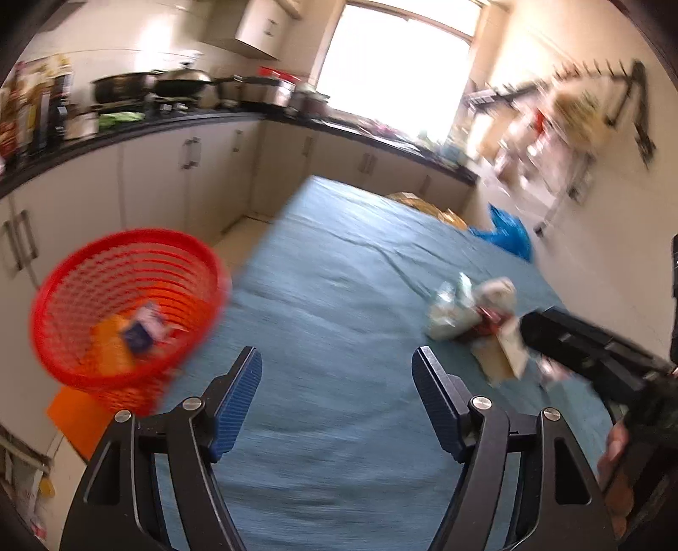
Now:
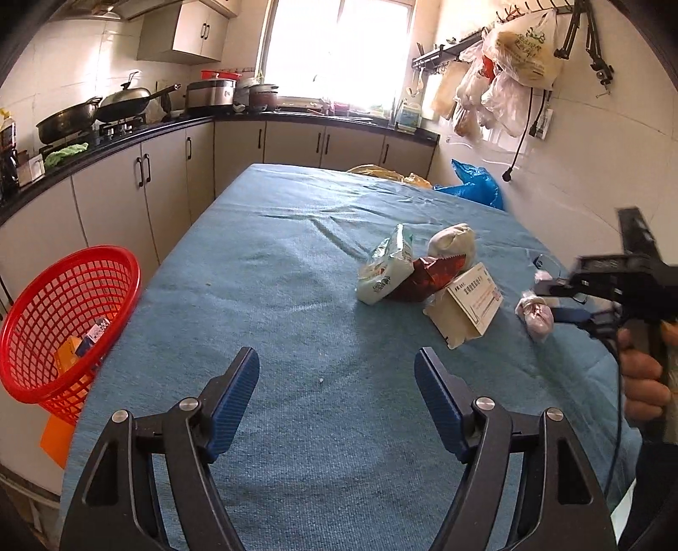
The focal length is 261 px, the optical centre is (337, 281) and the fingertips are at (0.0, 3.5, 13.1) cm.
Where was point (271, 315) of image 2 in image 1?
[359, 337]
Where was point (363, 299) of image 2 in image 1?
[431, 336]
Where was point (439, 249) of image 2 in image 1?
[488, 300]
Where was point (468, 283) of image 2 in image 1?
[510, 334]
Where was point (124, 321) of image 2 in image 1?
[216, 322]
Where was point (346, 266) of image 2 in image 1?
[414, 302]
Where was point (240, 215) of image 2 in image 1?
[316, 232]
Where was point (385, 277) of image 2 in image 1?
[453, 320]
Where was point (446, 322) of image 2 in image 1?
[489, 364]
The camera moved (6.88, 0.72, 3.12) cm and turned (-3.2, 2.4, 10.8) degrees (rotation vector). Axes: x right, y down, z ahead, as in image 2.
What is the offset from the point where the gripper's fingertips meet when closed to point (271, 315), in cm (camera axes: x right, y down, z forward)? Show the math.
In image 1: (359, 337)
Lens distortion: small
With the camera's turn undone = (359, 337) rotated by (3.2, -2.4, -10.8) degrees = (357, 318)
Disparity in x = 357 - 271 = 86 px
Pixels from centre = 357 - 337 = 20 px
Depth = (focal length × move right - pixels from centre × move ahead) / disparity = (261 × 6.88 - 20 × 3.12) / 86 = (1795.68 - 62.4) / 86 = 1733.28 / 86 = 20.2 cm
Right of the camera = (x - centre x) × depth / focal length = (271 - 337) × 20.2 / 261 = -5.1 cm
Down from the camera = (y - centre y) × depth / focal length = (315 - 281) × 20.2 / 261 = 2.6 cm
From the fingertips = (right, down, depth) - fingertips = (-5.1, 2.6, 20.2) - (0.0, 3.5, 13.1) = (-5.1, -0.9, 7.1) cm
Between the fingers? no
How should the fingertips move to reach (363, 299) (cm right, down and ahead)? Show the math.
In image 1: (431, 336)
Lens distortion: too large to triangulate
Depth ≈ 21.9 cm
Right of the camera = (x - centre x) × depth / focal length = (363 - 337) × 21.9 / 261 = 2.2 cm
Down from the camera = (y - centre y) × depth / focal length = (299 - 281) × 21.9 / 261 = 1.5 cm
From the fingertips = (right, down, depth) - fingertips = (2.2, 1.5, 21.9) - (0.0, 3.5, 13.1) = (2.2, -2.0, 8.8) cm
Between the fingers? no
